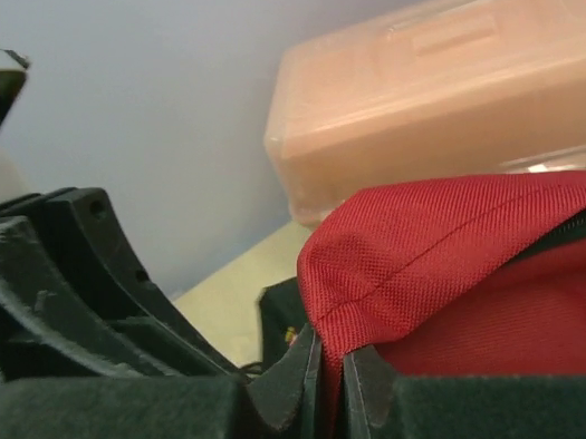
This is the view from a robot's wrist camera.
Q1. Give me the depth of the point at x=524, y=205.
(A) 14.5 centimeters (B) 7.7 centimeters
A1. (A)

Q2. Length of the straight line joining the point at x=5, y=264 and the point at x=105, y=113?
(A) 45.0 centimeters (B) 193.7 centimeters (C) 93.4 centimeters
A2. (A)

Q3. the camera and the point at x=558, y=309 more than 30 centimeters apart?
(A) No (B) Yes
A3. (A)

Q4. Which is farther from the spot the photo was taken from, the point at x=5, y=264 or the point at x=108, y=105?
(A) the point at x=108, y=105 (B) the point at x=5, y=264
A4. (A)

